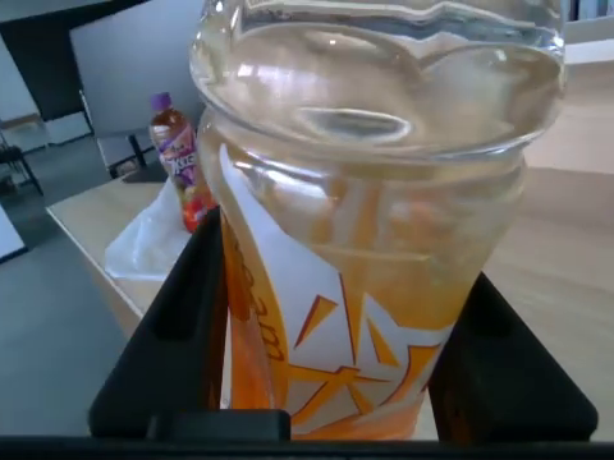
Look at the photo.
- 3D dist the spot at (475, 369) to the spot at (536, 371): 1.1cm
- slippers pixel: no slippers in this image
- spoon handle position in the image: not in frame
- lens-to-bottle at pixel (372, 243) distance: 7.7cm
